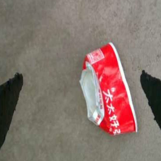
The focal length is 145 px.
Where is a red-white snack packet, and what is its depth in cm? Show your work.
Pixel: (107, 91)
Edges: (84, 96), (128, 86)
Span in pixels = √((128 - 84)² + (96 - 86)²) = 45 px
Actual span ≈ 10.3 cm
Depth = focal length × actual span / span in pixels = 145 × 10.3 / 45 = 33.2 cm
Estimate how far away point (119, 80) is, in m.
0.334
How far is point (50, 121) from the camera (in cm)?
37.5
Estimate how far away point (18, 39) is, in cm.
43.5
